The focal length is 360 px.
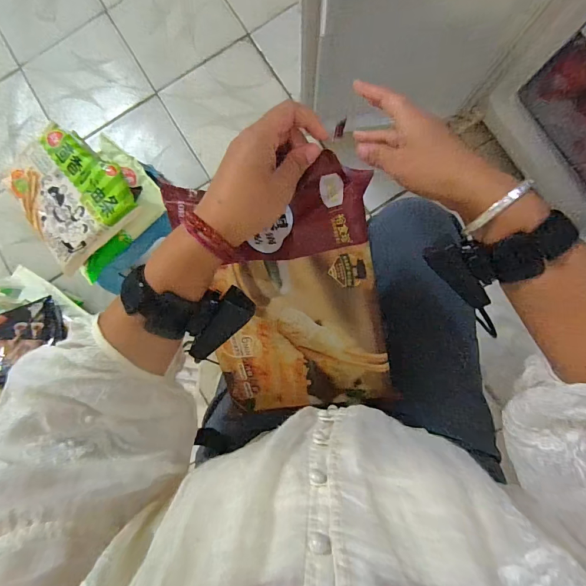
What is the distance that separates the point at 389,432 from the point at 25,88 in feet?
4.25

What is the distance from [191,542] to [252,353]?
8.45 inches

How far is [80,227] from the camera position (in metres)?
0.58

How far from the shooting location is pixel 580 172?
2.598 feet

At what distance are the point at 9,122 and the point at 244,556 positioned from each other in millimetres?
1297

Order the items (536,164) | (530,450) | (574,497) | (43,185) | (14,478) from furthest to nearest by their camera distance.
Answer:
(536,164), (43,185), (530,450), (574,497), (14,478)

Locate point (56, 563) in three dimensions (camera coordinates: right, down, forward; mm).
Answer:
(-130, 147, 198)

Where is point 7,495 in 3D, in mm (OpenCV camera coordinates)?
(-181, 126, 224)

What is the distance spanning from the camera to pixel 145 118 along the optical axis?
974 mm

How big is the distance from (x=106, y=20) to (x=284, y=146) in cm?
110.2

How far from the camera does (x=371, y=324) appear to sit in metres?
0.37

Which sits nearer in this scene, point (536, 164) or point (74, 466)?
point (74, 466)

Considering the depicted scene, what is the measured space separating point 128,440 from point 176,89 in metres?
1.00

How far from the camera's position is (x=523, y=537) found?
22.8 cm

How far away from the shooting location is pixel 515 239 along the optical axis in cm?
28.8

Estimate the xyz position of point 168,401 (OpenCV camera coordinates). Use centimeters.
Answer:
(-10.9, 9.2, 30.9)

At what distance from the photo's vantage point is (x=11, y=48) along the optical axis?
98.4 cm

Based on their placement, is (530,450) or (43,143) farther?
(43,143)

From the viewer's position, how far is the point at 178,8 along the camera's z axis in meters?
0.97

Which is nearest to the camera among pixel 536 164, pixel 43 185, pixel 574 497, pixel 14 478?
pixel 14 478

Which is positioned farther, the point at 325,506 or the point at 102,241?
the point at 102,241

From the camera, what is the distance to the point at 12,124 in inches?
38.81

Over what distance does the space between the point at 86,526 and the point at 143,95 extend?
108.8 cm
